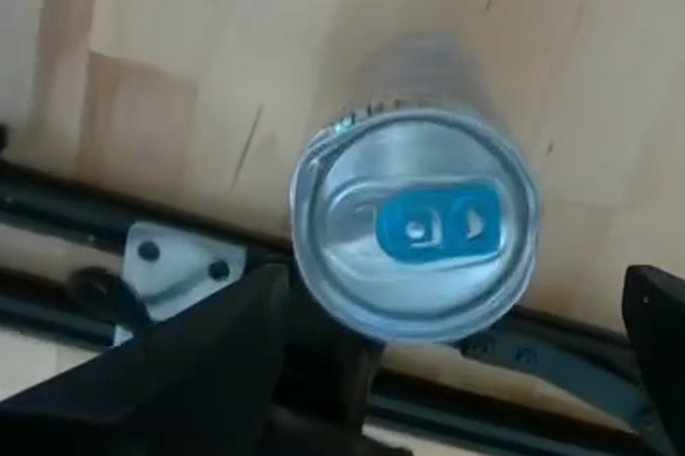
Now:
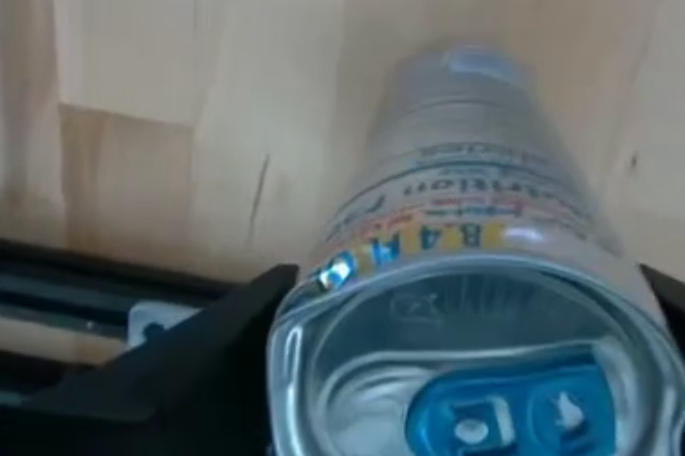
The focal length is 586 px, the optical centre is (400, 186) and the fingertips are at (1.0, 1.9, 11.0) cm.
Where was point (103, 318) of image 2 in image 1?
[103, 234]
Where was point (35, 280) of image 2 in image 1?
[47, 197]
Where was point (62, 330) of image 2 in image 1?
[60, 245]
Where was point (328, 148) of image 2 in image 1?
[310, 111]
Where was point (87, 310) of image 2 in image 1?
[89, 227]
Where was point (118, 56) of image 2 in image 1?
[144, 17]
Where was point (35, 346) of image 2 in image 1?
[29, 262]
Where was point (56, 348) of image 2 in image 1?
[49, 265]
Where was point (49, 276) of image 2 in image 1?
[59, 195]
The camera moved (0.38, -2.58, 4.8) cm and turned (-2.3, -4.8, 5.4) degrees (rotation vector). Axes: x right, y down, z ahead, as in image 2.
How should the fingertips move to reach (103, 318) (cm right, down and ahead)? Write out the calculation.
Same point in image 1: (103, 234)
Lens distortion: small
Without the rotation = (103, 234) rotated by (2.3, 4.8, -5.4) degrees = (168, 233)
Parallax in y = 233 - 318 = -85 px
Pixels from centre = 233 - 186 = 47 px
Depth = (focal length · move down - pixels from centre · move ahead) / parallax = (586 · (-2.58) - 47 · 4.8) / (-85) = (-1511.88 - 225.6) / (-85) = -1737.48 / (-85) = 20.4 cm
Right of the camera = (x - centre x) · depth / focal length = (103 - 400) · 20.4 / 586 = -10.3 cm
Down from the camera = (y - centre y) · depth / focal length = (318 - 186) · 20.4 / 586 = 4.6 cm
From the fingertips = (right, down, depth) - fingertips = (-10.3, 4.6, 20.4) - (1.0, 1.9, 11.0) = (-11.3, 2.7, 9.4) cm
Between the fingers? no
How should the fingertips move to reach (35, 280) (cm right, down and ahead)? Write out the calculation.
Same point in image 1: (47, 197)
Lens distortion: small
Without the rotation = (47, 197) rotated by (2.3, 4.8, -5.4) degrees = (112, 203)
Parallax in x = 112 - 35 = 77 px
Pixels from centre = 112 - 400 = -288 px
Depth = (focal length · move right - pixels from centre · move ahead) / parallax = (586 · 0.38 - (-288) · 4.8) / 77 = (222.68 - (-1382.4)) / 77 = 1605.08 / 77 = 20.8 cm
Right of the camera ≈ -13.1 cm
Down from the camera ≈ 3.4 cm
From the fingertips = (right, down, depth) - fingertips = (-13.1, 3.4, 20.8) - (1.0, 1.9, 11.0) = (-14.1, 1.5, 9.8) cm
Between the fingers? no
